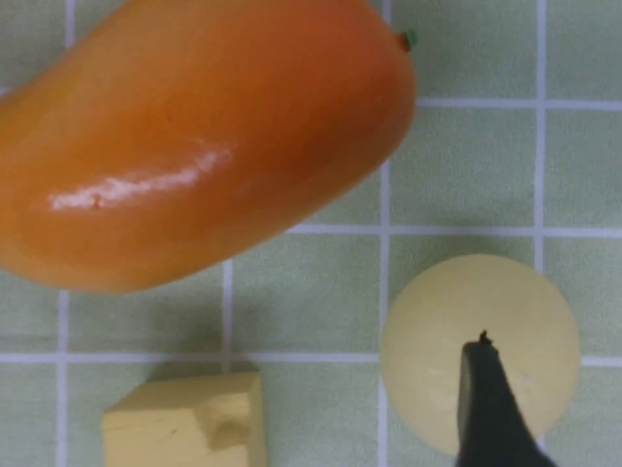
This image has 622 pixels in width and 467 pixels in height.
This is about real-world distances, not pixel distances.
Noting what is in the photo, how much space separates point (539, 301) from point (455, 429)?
0.129 feet

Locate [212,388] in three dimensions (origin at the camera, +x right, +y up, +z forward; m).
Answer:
(-0.027, -0.043, 0.164)

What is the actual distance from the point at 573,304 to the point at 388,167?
7.2 cm

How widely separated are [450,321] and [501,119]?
7.2 cm

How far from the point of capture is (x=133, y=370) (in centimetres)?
18.3

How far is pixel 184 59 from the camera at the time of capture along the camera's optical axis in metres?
0.130

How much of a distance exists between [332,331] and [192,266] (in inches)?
2.12

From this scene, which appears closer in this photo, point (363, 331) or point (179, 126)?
point (179, 126)

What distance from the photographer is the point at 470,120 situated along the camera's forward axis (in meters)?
0.182

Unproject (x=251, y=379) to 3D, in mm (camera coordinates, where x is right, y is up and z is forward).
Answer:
(-17, -42, 171)

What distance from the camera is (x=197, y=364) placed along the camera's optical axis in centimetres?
18.2

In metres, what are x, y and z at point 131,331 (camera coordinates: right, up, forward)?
(-0.055, -0.030, 0.183)

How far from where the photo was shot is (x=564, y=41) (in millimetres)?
182

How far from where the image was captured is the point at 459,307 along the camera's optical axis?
5.79 inches

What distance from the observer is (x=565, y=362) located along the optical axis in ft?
0.492

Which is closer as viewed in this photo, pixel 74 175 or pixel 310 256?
pixel 74 175

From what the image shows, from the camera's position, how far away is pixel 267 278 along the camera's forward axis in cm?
18.3

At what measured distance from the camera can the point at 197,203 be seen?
0.445ft

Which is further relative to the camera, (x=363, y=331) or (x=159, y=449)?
(x=363, y=331)

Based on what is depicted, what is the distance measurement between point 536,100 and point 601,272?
0.057 metres
